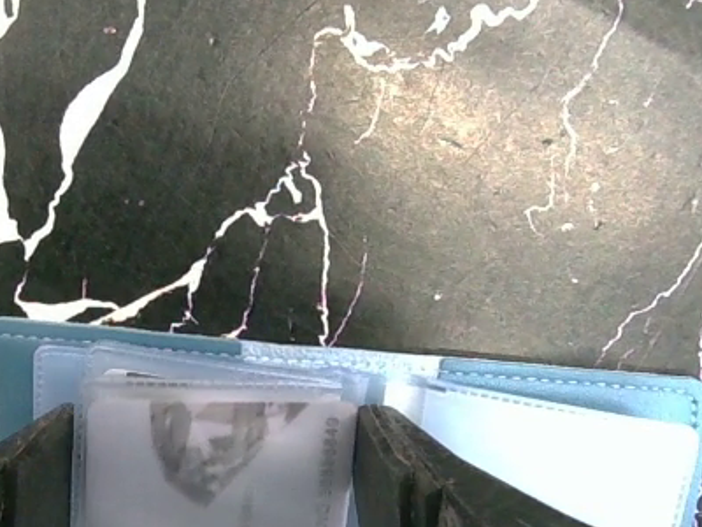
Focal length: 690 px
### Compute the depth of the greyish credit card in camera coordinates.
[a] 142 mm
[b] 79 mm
a

